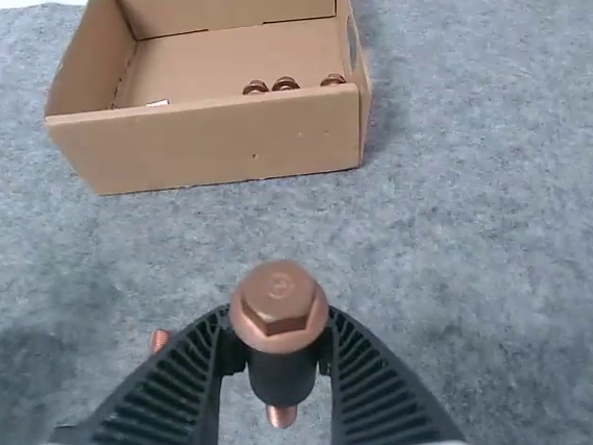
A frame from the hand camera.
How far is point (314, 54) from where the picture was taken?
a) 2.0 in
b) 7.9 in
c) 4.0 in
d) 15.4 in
d
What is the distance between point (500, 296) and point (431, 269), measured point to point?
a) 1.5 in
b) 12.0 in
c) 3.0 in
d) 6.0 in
a
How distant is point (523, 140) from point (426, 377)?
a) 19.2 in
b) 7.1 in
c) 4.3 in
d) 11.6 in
b
